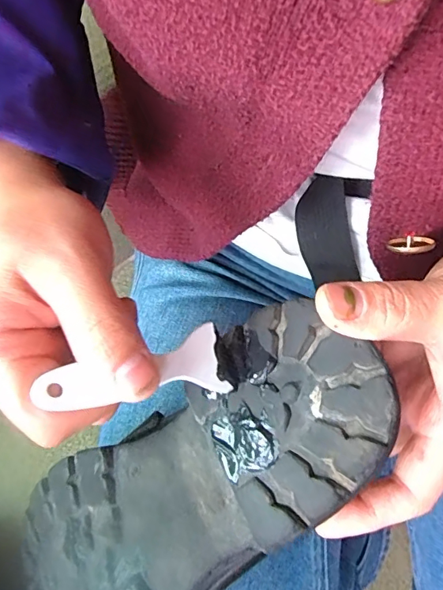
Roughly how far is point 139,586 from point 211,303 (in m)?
0.17

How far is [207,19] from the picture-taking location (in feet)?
0.51

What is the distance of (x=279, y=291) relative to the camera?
0.32m

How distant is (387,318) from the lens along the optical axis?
0.533 ft

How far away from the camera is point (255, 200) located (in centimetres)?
23.8

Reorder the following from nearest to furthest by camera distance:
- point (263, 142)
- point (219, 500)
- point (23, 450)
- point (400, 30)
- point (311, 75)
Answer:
point (400, 30)
point (311, 75)
point (219, 500)
point (263, 142)
point (23, 450)

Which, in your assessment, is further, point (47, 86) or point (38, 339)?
point (47, 86)

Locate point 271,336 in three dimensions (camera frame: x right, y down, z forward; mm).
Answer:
(20, 17, 185)

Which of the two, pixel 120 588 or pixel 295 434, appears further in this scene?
pixel 120 588

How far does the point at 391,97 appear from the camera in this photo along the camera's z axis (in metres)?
0.16

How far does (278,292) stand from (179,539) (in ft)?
0.57

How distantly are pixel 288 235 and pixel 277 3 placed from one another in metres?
0.14

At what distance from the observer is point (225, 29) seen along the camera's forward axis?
0.15m

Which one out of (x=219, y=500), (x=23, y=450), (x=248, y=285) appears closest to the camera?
(x=219, y=500)

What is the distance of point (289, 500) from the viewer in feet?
0.53

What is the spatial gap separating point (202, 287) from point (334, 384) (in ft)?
0.55

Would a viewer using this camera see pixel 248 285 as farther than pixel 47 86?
Yes

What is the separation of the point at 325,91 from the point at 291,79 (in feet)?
0.04

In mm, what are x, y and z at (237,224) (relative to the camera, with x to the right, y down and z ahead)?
(9, -39, 256)

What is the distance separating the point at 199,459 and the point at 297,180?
13.2 centimetres

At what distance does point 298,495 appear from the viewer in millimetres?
160

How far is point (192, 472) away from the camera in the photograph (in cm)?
20.3

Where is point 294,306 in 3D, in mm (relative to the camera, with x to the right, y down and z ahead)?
(29, 5, 185)
